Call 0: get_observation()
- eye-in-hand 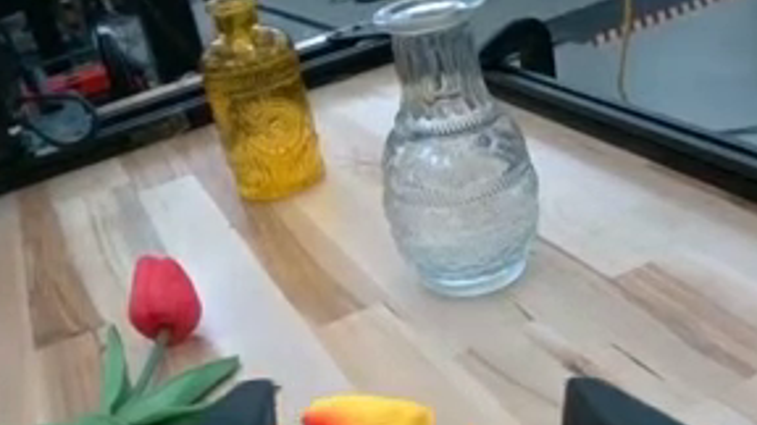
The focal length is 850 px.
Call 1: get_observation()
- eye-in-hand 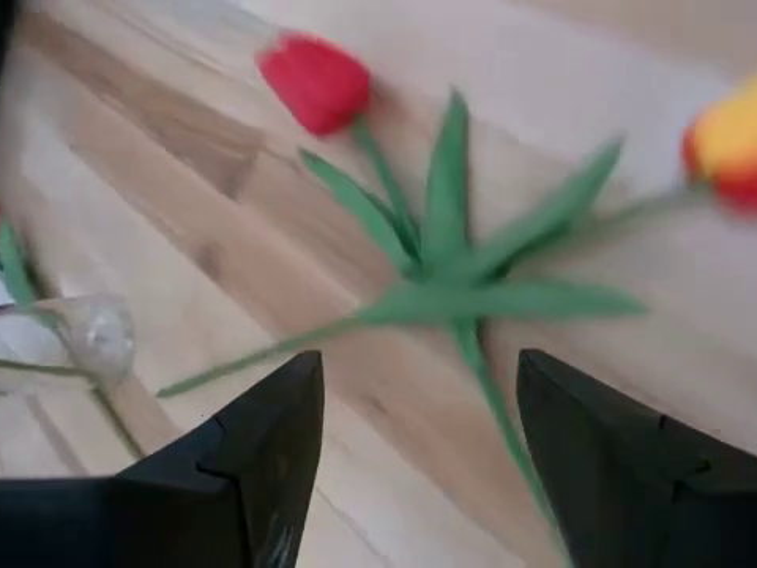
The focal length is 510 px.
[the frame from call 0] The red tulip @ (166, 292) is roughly 0.03 m across.
